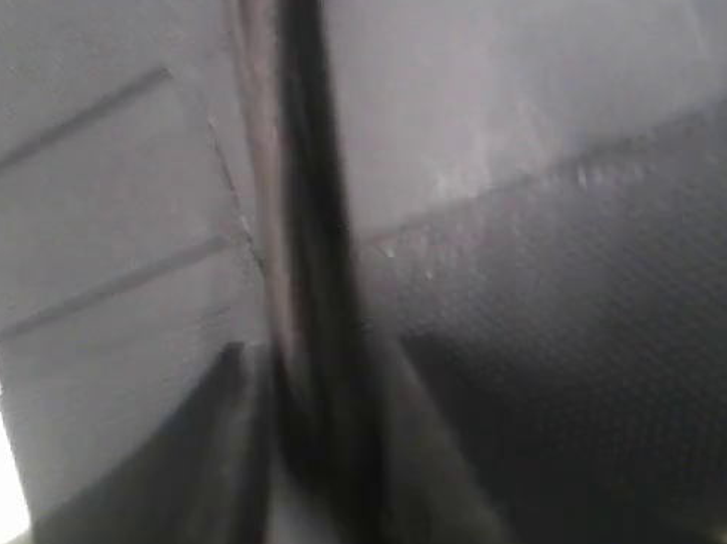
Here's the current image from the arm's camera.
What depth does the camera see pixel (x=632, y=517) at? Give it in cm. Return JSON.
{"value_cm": 6.7}
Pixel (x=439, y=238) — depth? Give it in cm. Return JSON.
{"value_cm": 11.5}
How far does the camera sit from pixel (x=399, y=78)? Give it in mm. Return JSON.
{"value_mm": 115}
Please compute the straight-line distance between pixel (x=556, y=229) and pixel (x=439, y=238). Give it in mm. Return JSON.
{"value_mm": 18}
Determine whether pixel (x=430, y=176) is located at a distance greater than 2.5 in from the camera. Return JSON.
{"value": true}
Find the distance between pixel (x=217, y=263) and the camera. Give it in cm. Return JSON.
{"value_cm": 13.5}
